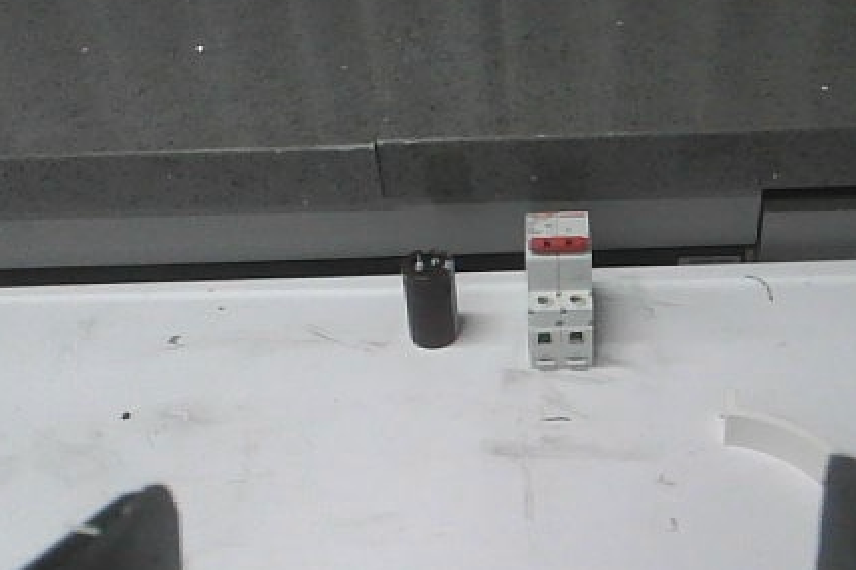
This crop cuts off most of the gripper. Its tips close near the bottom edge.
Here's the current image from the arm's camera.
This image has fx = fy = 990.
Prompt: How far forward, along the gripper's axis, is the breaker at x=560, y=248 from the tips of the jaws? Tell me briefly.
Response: 393 millimeters or so.

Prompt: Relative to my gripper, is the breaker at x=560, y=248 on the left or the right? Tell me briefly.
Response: Looks like right.

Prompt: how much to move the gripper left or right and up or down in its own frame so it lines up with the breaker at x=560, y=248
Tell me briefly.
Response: Go 32 millimeters to the right and 93 millimeters down.

